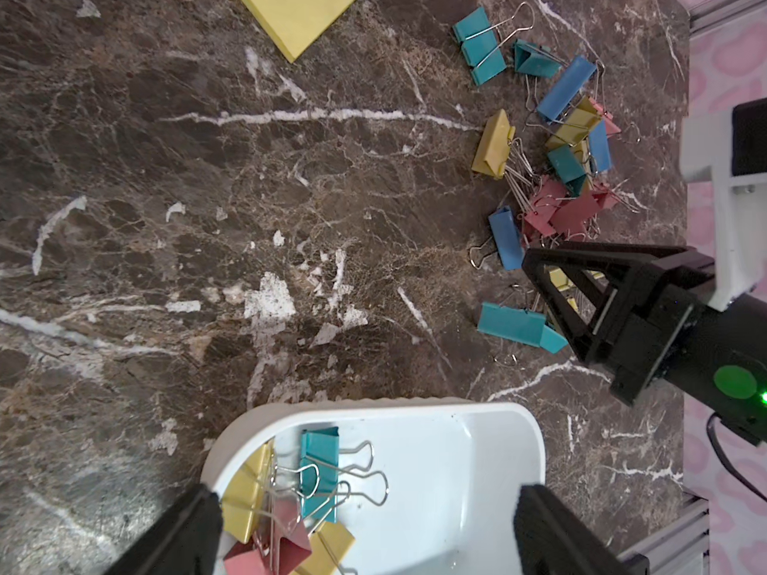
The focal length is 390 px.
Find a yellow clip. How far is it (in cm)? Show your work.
Position in the image: (492, 154)
Edges: (486, 174), (506, 114)
Size in the image = √((506 − 486)² + (174 − 114)²) = 63 px
Actual size ≈ 5.6 cm
Distance from the camera = focal length × actual size / size in the image = 390 × 5.6 / 63 = 34.7 cm
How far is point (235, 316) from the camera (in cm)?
24.1
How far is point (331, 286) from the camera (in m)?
0.276
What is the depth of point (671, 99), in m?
0.565
